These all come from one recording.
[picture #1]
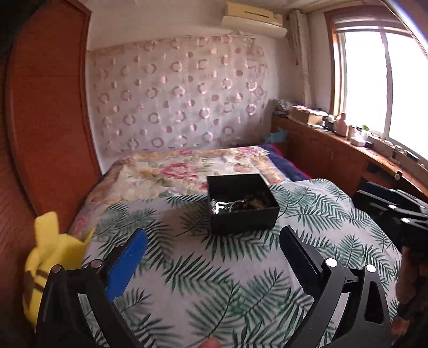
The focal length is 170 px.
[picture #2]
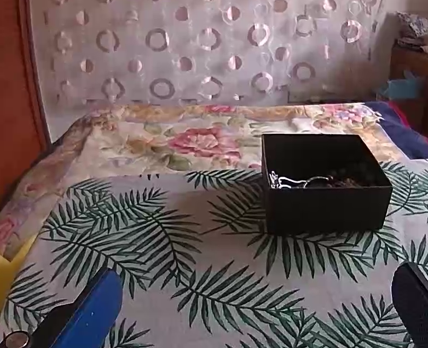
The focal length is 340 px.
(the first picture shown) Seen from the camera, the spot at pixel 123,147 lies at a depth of 6.3 feet.
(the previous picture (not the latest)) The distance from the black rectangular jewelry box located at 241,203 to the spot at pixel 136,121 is 6.4 feet.
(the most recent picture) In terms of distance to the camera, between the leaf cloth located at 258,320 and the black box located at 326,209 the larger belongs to the black box.
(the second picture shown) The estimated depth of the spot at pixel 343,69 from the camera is 6.8 feet.
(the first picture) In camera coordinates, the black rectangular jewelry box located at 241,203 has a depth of 1.1 feet.
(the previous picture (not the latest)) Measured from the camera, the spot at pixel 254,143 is 7.3 feet away.
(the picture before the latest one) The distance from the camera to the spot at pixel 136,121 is 5.9 feet.
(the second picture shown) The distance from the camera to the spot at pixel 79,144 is 3.9 feet.
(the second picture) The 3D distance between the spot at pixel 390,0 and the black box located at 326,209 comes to 7.3 feet.
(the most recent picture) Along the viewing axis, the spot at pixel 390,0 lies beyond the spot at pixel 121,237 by 4.9 feet.
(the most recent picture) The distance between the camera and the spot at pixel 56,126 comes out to 7.3 feet.
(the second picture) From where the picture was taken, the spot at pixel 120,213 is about 1.3 feet away.
